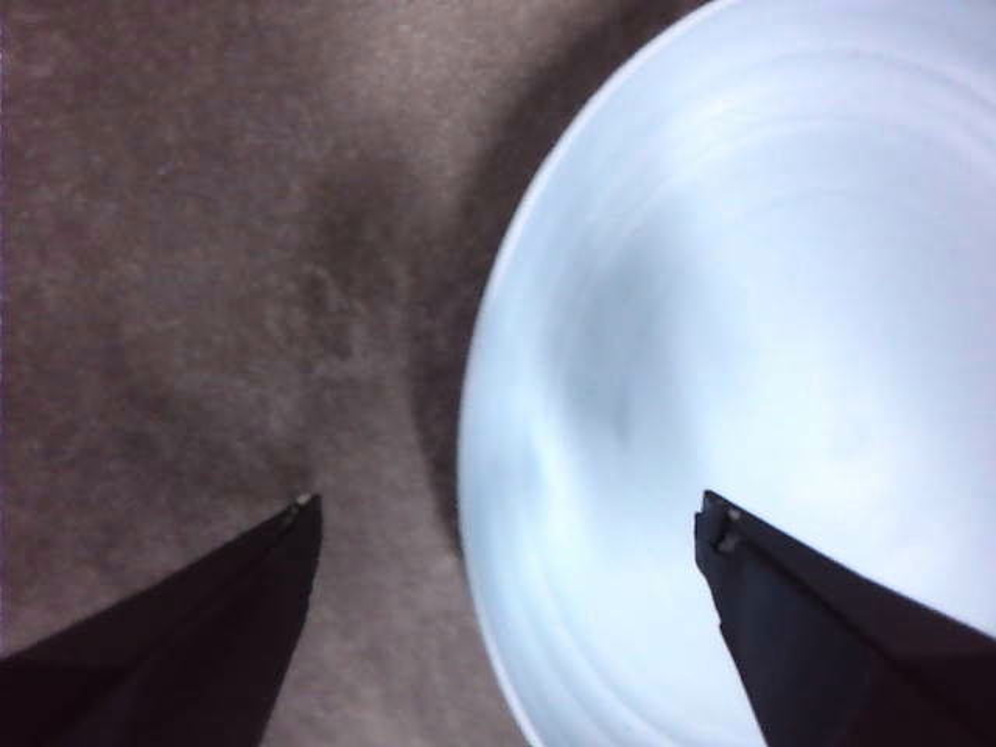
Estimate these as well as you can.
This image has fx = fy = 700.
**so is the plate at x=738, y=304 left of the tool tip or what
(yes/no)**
no

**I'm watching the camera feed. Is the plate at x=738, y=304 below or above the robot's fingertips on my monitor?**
above

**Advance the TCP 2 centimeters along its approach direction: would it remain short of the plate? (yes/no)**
yes

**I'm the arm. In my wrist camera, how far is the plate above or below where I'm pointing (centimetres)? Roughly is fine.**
3 centimeters up

